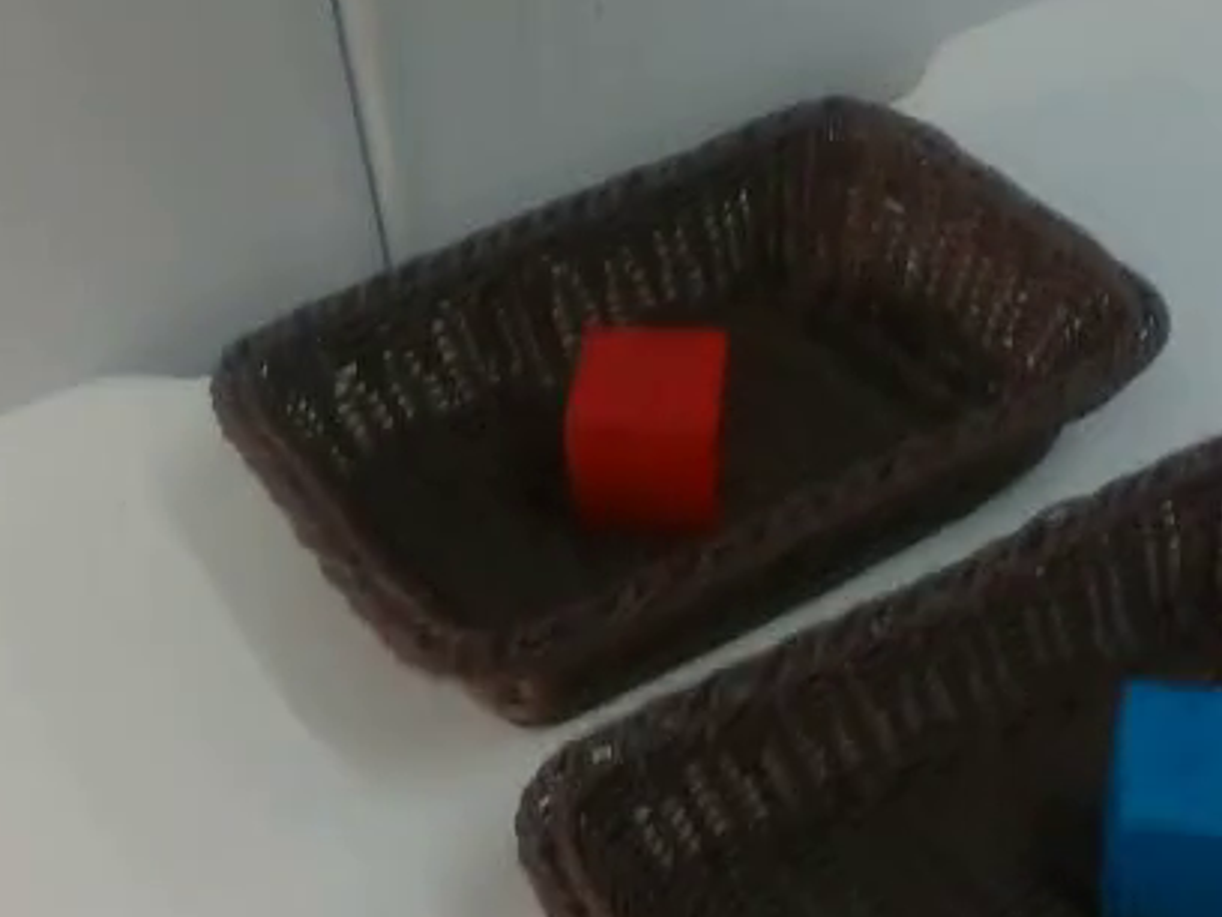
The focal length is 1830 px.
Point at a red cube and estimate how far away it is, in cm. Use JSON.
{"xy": [645, 427], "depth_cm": 59.5}
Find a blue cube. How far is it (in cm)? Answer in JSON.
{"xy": [1208, 807], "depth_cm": 48.6}
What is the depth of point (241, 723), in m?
0.610
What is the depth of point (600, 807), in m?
0.512
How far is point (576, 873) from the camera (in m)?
0.482
